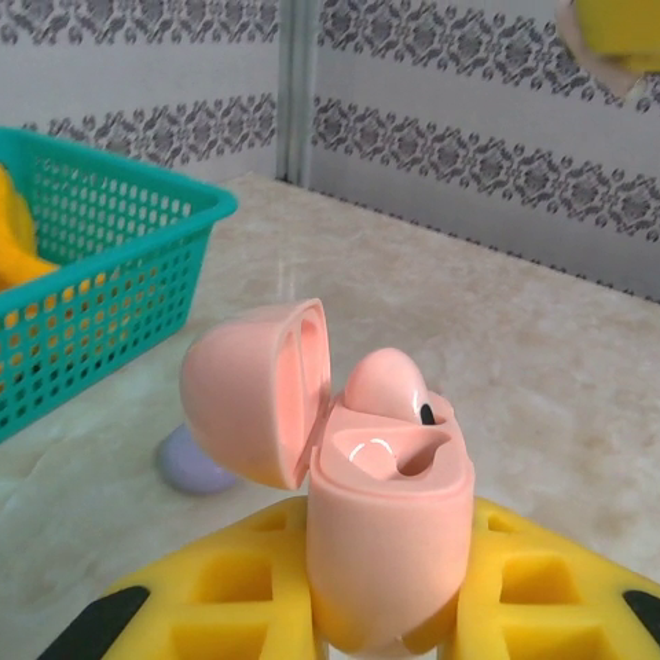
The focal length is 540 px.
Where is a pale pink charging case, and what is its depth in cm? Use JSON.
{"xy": [391, 501], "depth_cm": 5.7}
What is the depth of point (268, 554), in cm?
6.9
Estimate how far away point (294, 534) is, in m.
0.075
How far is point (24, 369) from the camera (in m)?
0.286
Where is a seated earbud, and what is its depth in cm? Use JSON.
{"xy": [384, 385], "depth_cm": 8.4}
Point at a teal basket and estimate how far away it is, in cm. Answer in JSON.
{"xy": [124, 223], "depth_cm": 43.1}
